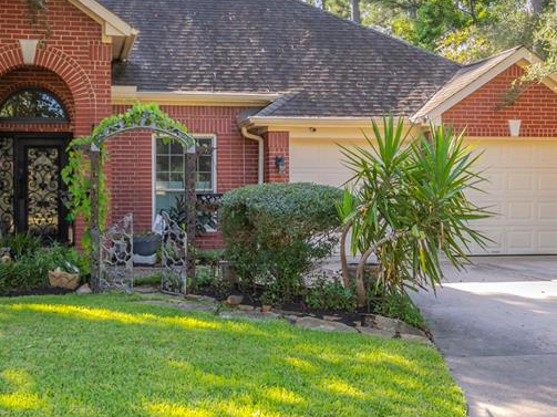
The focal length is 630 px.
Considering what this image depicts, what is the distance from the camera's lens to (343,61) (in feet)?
46.8

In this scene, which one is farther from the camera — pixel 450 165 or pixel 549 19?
pixel 549 19

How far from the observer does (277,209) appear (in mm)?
6854

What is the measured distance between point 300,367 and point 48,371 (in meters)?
1.99

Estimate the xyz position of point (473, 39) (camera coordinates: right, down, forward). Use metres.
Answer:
(6.05, -5.39, 21.21)

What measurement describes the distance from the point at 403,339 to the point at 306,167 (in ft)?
21.8

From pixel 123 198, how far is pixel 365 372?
23.8ft

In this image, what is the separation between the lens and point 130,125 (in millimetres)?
8122

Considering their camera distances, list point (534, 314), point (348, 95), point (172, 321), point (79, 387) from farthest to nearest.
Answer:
point (348, 95) → point (534, 314) → point (172, 321) → point (79, 387)

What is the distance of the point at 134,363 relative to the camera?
4.91m

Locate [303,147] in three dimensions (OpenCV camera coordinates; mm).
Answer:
(453, -1207, 12638)

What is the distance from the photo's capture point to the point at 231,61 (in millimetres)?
13310

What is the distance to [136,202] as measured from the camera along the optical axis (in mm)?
11447

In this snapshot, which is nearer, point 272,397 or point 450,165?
point 272,397

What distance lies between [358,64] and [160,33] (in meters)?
4.43

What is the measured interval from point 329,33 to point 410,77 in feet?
7.27

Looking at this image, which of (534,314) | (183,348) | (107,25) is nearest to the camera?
(183,348)

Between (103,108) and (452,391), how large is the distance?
736cm

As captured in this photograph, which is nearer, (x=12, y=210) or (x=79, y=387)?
(x=79, y=387)

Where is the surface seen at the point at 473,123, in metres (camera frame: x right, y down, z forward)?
(3.73, -1.67, 13.07)

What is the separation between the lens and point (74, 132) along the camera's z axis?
10.3 metres

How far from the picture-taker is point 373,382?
4.89 m

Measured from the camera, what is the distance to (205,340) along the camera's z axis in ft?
18.9
